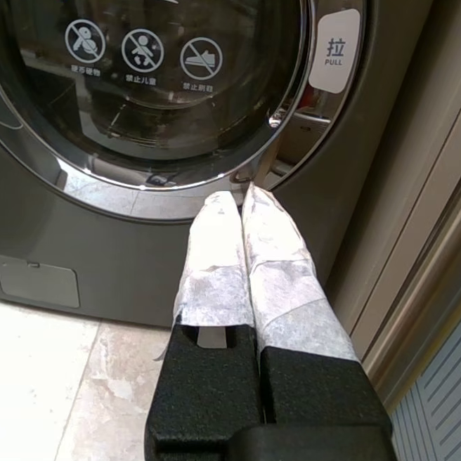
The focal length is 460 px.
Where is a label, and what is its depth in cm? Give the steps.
Position in the image: (339, 24)
Edge pixels: (328, 91), (341, 11)
Span in the image = √((341 - 328)² + (91 - 11)²) = 81 px
Actual span ≈ 9.5 cm
Distance = focal length · actual span / span in the image = 460 · 9.5 / 81 = 54.0 cm
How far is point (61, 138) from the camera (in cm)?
67.0
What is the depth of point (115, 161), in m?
0.684
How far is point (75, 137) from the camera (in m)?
0.671
